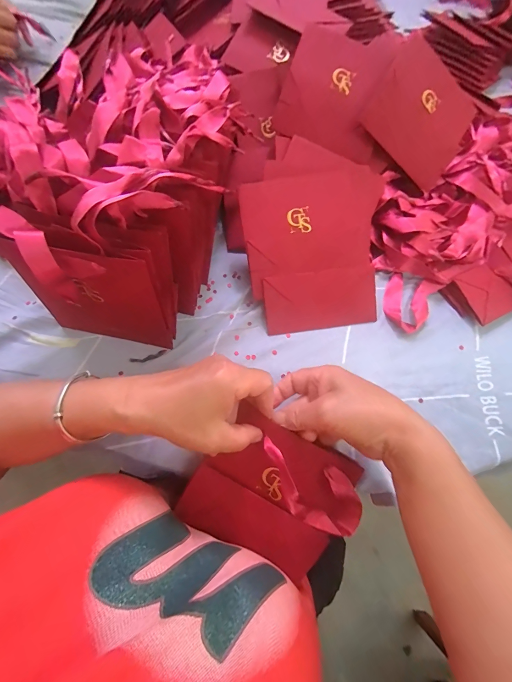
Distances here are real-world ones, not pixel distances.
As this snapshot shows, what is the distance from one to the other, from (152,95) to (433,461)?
418mm

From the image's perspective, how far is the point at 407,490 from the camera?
22.1 cm

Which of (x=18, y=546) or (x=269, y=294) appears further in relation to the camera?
(x=269, y=294)

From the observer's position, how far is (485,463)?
32.6cm

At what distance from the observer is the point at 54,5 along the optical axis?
0.642 m

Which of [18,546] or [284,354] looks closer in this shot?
[18,546]

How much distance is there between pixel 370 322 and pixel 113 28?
593 mm

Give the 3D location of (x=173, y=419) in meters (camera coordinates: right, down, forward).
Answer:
(-0.062, 0.058, 0.221)

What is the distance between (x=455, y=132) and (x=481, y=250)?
0.578 feet

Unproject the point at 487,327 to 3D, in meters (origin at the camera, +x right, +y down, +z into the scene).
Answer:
(0.295, -0.017, 0.379)

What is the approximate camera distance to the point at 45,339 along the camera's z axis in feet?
1.163

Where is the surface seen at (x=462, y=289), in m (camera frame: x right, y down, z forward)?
(0.264, -0.066, 0.381)

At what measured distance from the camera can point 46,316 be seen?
0.361m

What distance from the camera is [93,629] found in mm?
166

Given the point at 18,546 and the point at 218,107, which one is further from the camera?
the point at 218,107

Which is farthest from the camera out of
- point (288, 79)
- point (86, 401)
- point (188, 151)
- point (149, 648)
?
point (288, 79)

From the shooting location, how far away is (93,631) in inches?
6.48

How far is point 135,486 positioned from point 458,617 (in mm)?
251

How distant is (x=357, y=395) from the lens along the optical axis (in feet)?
0.769

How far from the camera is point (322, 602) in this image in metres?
0.459

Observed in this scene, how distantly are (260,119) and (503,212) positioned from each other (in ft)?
1.175

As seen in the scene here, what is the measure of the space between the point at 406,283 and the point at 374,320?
7.8 cm

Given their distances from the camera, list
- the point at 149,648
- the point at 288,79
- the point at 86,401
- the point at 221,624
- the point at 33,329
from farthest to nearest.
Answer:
the point at 288,79
the point at 33,329
the point at 86,401
the point at 221,624
the point at 149,648
